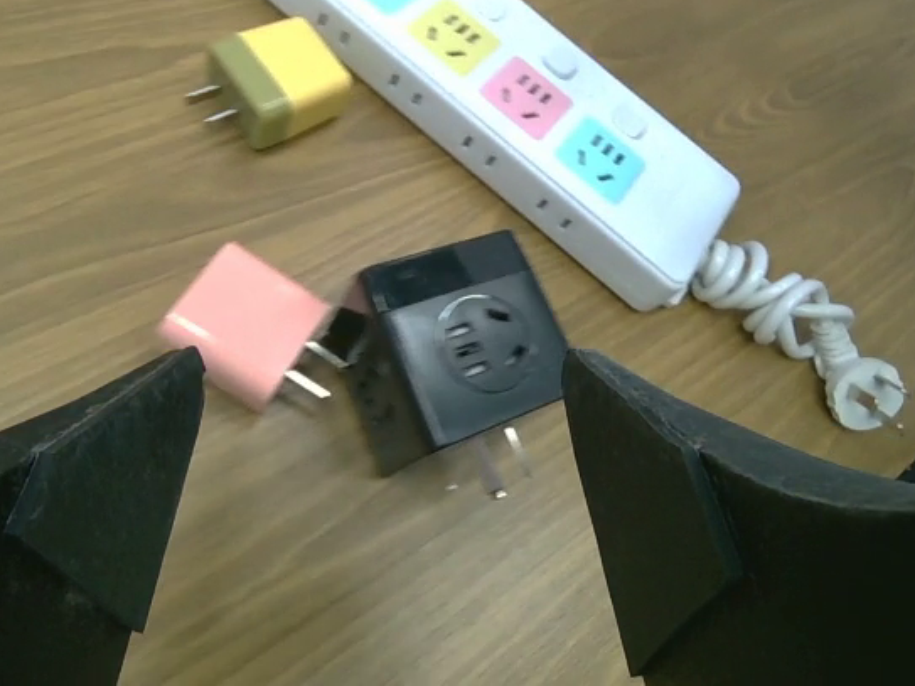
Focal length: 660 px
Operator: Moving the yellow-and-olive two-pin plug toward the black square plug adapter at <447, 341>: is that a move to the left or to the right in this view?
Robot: right
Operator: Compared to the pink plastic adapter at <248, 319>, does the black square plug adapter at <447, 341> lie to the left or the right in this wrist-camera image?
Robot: right
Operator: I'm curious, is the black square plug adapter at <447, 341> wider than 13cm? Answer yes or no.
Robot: no
